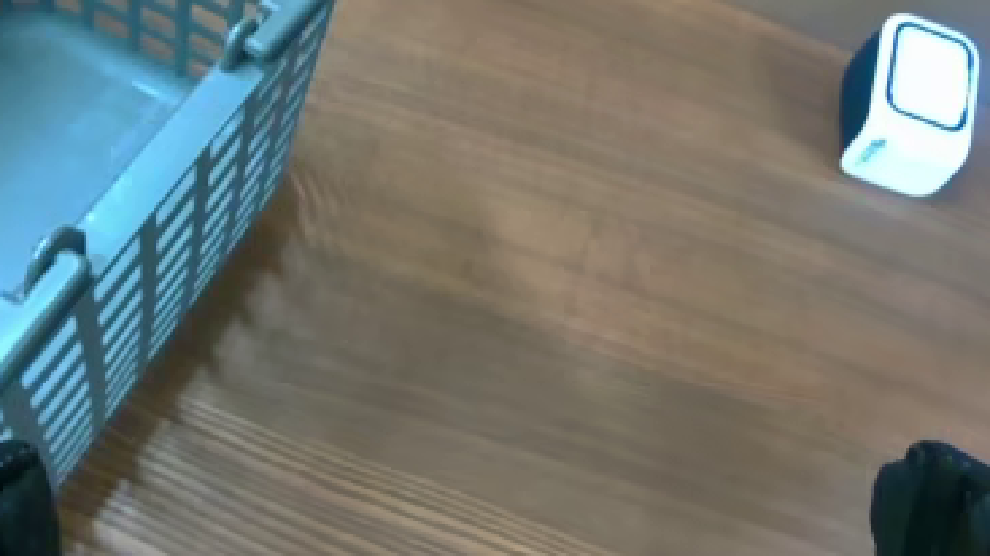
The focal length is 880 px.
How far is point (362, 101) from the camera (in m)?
0.652
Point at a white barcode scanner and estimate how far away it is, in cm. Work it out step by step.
Position in the image: (913, 74)
Edge pixels: (900, 189), (917, 17)
Size in the image = sqrt((917 - 900)^2 + (189 - 17)^2) = 173 px
Actual size ≈ 14.2 cm
Distance = focal length * actual size / size in the image = 880 * 14.2 / 173 = 72.2 cm
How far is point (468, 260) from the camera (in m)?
0.597
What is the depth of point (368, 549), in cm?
48.1
